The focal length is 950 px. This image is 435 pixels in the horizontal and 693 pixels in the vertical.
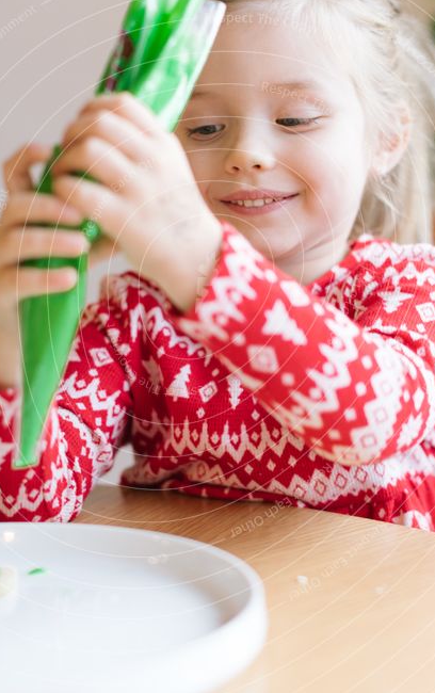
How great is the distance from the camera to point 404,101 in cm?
70

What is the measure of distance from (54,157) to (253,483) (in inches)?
11.3

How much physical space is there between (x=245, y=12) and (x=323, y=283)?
7.1 inches

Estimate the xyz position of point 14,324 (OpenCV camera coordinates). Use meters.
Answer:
(-0.09, -0.01, 0.41)

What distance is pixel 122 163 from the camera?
0.35m

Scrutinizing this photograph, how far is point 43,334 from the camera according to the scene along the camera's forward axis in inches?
14.9

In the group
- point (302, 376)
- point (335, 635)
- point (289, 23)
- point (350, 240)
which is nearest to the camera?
point (335, 635)

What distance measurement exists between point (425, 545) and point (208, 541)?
0.10m

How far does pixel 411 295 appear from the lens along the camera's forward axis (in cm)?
57

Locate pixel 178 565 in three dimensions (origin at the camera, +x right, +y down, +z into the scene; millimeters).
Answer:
(-16, 91, 397)

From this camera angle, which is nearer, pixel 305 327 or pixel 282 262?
pixel 305 327

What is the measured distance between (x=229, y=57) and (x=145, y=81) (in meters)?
0.22

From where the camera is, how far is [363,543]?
444mm

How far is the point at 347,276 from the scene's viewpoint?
0.62 m

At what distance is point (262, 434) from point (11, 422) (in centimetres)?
18

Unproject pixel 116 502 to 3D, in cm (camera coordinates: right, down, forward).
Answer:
(-6, 9, 54)

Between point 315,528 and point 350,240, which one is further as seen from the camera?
point 350,240

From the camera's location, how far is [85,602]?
36 cm

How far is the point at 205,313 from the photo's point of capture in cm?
37

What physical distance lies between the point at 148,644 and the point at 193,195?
17 centimetres

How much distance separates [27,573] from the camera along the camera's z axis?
40cm

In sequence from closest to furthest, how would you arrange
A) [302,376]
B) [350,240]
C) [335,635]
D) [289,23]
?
[335,635], [302,376], [289,23], [350,240]

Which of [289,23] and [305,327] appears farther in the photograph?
[289,23]
